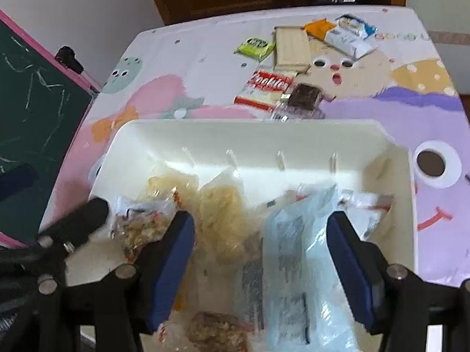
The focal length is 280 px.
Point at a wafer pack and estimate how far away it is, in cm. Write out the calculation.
Position in the image: (291, 48)
Opposite edges: (276, 49), (309, 49)
Span in the image = 309 - 276 = 33 px
Real span ≈ 5.3 cm
Depth = focal length × real span / span in the image = 280 × 5.3 / 33 = 45.0 cm
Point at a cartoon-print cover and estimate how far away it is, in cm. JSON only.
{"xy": [420, 103], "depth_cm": 34.5}
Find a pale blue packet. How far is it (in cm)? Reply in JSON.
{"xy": [305, 286], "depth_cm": 19.2}
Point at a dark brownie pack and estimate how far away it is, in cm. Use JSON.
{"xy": [303, 98], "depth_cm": 37.1}
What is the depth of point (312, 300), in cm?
18.4
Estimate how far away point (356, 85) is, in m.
0.387
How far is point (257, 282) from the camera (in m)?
0.223
